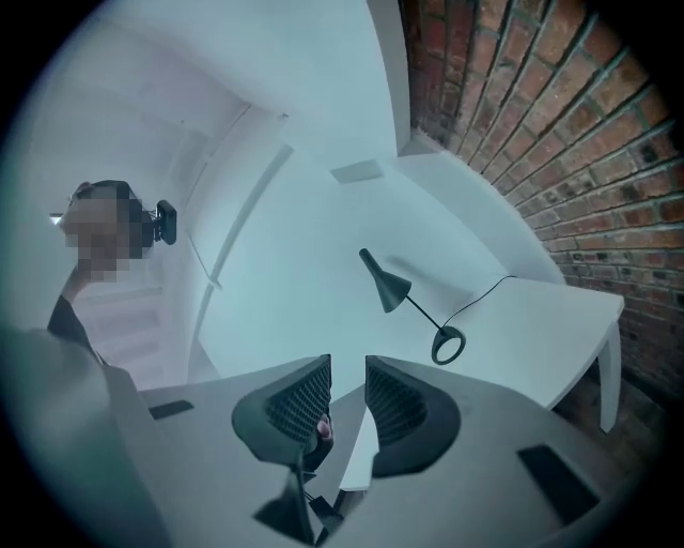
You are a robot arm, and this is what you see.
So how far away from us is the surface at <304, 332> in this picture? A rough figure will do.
Around 89 cm
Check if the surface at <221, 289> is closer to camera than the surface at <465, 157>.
No
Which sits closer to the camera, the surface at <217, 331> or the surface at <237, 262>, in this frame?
The surface at <237, 262>
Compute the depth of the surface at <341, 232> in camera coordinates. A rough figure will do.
Around 78 cm
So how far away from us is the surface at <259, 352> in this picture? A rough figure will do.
Around 103 cm
